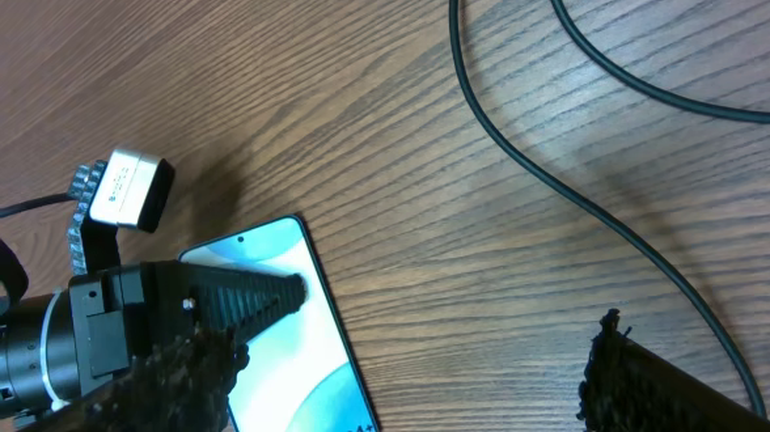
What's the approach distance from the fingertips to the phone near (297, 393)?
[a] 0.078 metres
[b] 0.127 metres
[b]
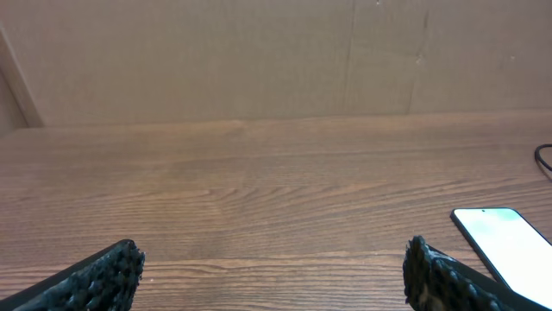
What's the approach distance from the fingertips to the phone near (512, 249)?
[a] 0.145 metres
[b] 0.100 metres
[a]
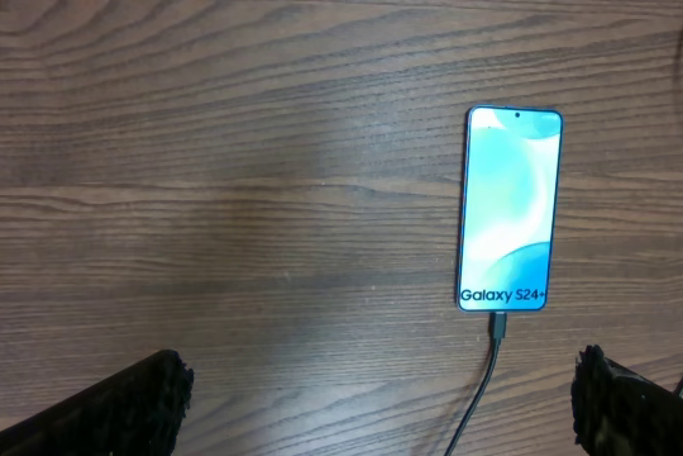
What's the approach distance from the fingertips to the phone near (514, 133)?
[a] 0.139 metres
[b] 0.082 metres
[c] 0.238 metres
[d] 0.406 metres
[c]
